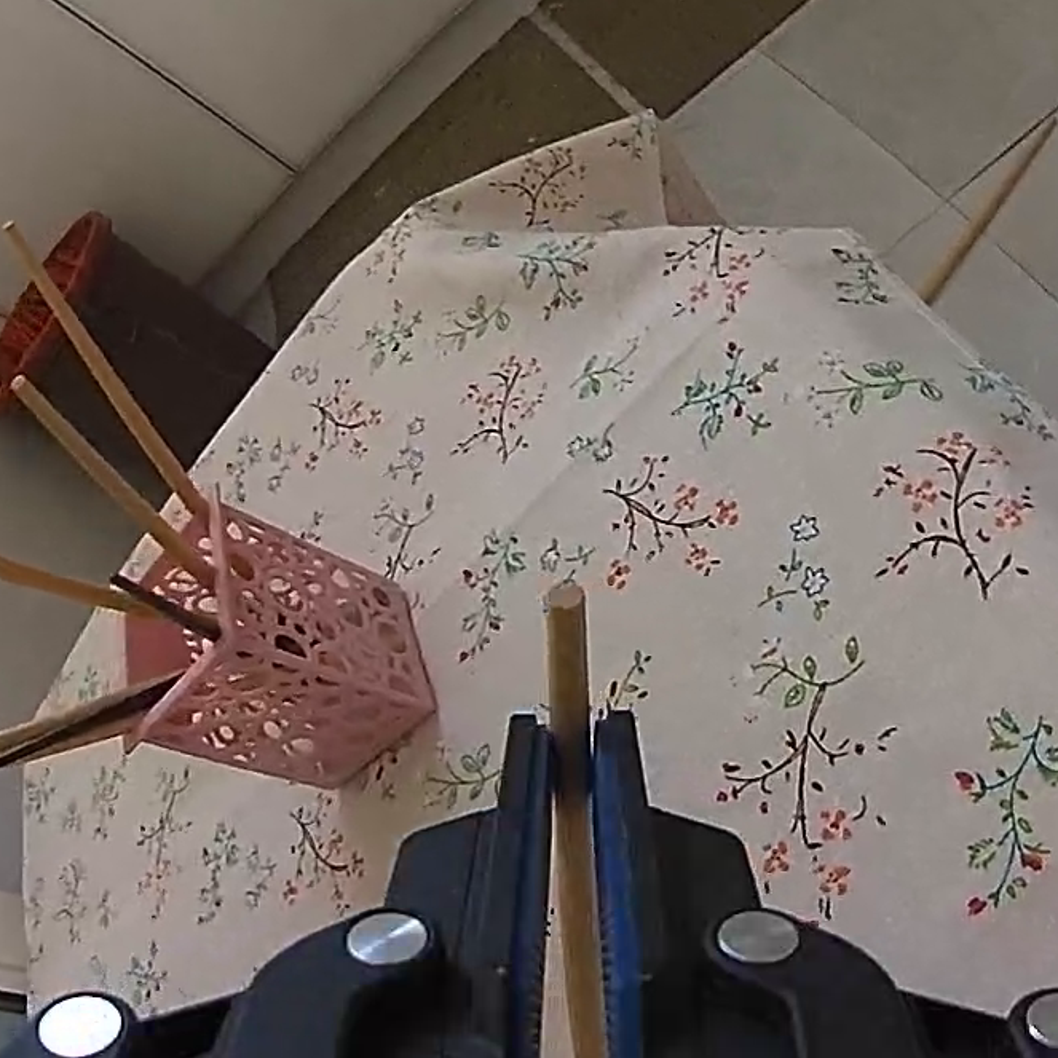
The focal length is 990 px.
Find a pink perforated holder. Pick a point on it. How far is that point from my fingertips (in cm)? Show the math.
Where the fingertips would meet: at (583, 779), depth ≈ 12.9 cm
Pink perforated holder: at (318, 680), depth ≈ 34.6 cm
Ahead = object depth - fingertip depth = 34.6 - 12.9 = 21.7 cm
Right of the fingertips ≈ -9.4 cm
Down from the fingertips ≈ 2.6 cm
Total distance = √(ahead² + right² + down²) = √(21.7² + (-9.4)² + 2.6²) = 23.8 cm
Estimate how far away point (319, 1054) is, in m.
0.061
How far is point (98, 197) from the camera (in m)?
1.098
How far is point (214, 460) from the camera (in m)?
0.558
